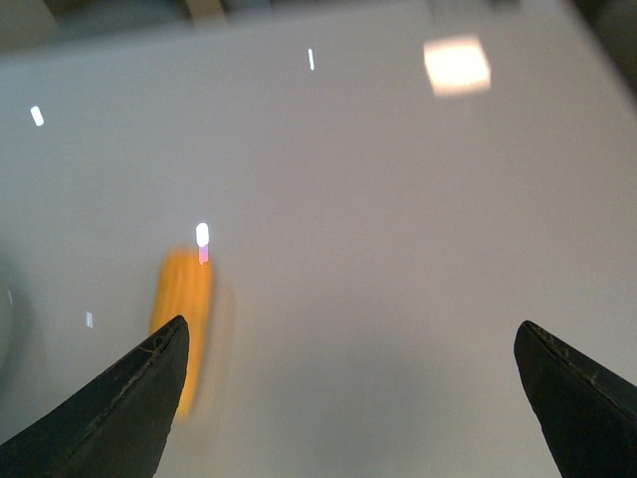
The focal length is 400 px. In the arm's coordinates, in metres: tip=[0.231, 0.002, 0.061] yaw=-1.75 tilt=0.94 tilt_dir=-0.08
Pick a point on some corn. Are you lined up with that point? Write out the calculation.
Corn: at (182, 299)
Going straight down, the gripper lands at: (364, 388)
Gap right in the image ≈ -0.141 m
Gap up in the image ≈ 0.063 m
Image right, in the arm's axes = (cos(yaw), sin(yaw)) = (cos(-1.75), sin(-1.75)) = (-0.178, -0.984)
Image up, in the arm's axes = (-sin(yaw), cos(yaw)) = (0.984, -0.178)
Move = gap right · image right + gap up · image up = -0.141 · (-0.178, -0.984) + 0.063 · (0.984, -0.178) = (0.087, 0.128) m
Target = tip + move = (0.231, 0.002) + (0.087, 0.128) = (0.318, 0.130) m
Length of the move = √(0.087² + 0.128²) = 0.155 m
Lined up (within 0.02 m)? 0.155 ≥ 0.02, so no
